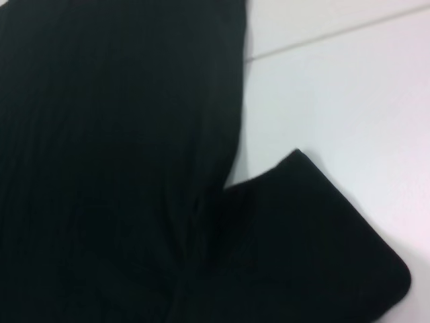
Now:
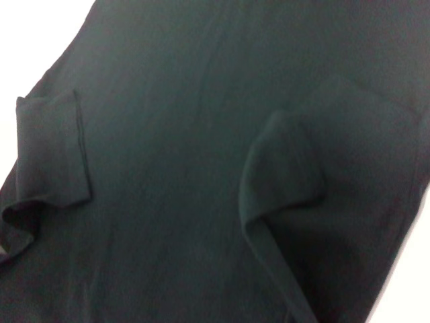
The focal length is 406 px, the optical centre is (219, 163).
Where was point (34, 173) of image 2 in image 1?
out of view
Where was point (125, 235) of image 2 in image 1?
out of view
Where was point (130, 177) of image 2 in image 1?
out of view
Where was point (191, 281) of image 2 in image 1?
out of view
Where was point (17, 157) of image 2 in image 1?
out of view
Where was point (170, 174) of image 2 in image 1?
out of view
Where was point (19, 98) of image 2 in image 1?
out of view
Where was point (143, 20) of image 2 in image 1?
out of view
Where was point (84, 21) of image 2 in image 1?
out of view
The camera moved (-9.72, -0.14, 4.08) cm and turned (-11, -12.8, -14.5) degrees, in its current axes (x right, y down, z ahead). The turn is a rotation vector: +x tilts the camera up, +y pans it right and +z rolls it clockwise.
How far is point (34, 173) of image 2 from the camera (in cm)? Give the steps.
Match in image 1: out of view, so can't triangulate
Depth ≈ 45.3 cm
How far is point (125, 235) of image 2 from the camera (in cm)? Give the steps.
Match in image 1: out of view, so can't triangulate
Depth ≈ 34.9 cm
